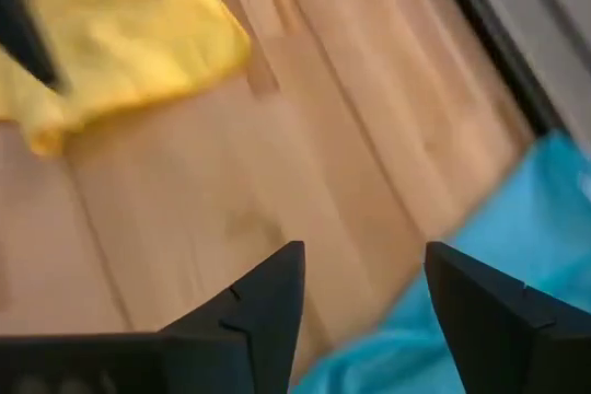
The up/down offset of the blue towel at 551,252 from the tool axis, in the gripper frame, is 8.1 cm down.
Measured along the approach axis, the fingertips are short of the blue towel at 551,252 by 14.8 cm.
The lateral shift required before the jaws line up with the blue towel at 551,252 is 15.3 cm to the right.
